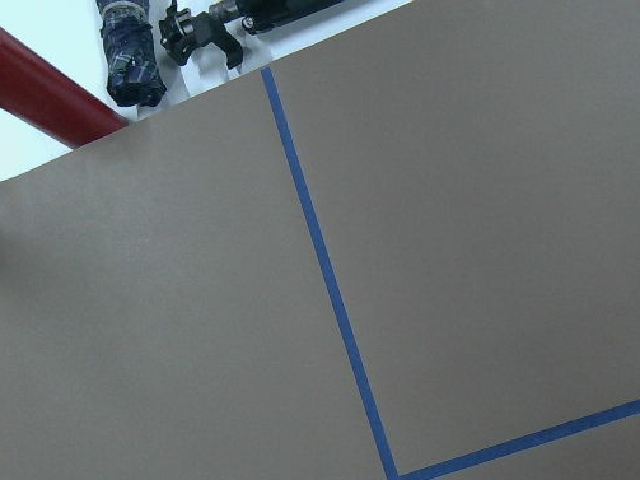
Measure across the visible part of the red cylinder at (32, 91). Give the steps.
True size ≈ 5.9 cm
Endpoints: (15, 115), (51, 66)
Apparent size = √((51 − 15)² + (115 − 66)²) = 61 px
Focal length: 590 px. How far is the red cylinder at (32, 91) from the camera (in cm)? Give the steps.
Distance from the camera = focal length × true size / apparent size = 590 × 5.9 / 61 = 57.1 cm
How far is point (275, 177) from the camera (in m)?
0.544
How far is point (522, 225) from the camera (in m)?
0.493
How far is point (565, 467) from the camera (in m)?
0.460
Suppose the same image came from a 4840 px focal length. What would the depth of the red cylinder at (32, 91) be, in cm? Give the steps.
Distance from the camera = focal length × true size / apparent size = 4840 × 5.9 / 61 = 468.1 cm
